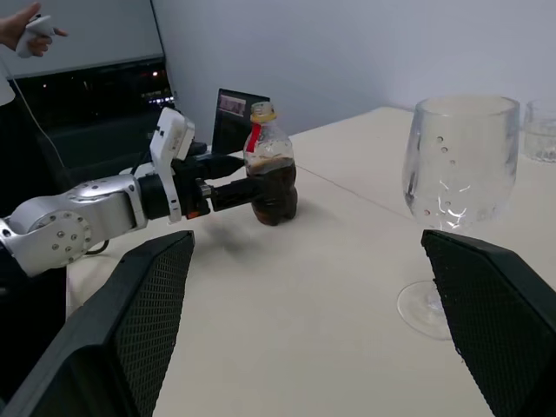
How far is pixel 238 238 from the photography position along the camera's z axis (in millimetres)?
435

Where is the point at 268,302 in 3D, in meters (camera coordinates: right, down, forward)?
(-0.007, 0.091, 0.330)

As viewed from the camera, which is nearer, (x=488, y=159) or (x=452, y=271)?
(x=452, y=271)

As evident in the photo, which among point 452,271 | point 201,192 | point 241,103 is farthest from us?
point 241,103

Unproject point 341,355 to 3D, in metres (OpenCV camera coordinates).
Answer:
(0.052, 0.117, 0.268)

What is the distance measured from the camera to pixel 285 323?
30.4 cm

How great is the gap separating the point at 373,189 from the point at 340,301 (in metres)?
0.231

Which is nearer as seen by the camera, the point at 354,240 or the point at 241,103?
the point at 354,240

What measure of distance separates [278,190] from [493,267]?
0.358 meters

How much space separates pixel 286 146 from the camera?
1.330ft

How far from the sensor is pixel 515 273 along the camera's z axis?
0.070 meters

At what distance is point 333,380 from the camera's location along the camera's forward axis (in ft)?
0.824

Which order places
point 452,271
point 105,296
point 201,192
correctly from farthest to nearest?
point 201,192 > point 452,271 > point 105,296

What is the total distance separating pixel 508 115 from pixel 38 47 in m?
0.987

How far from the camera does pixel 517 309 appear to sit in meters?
0.064

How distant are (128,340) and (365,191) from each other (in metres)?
0.467

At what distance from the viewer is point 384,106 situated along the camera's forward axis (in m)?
0.858

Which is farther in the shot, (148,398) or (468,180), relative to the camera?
(468,180)

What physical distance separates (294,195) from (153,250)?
37.0 centimetres

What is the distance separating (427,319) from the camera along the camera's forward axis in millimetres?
286

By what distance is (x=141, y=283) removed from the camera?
0.222 feet

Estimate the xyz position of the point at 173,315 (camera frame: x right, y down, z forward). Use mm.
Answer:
(-25, 26, 83)

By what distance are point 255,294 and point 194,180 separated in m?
0.133
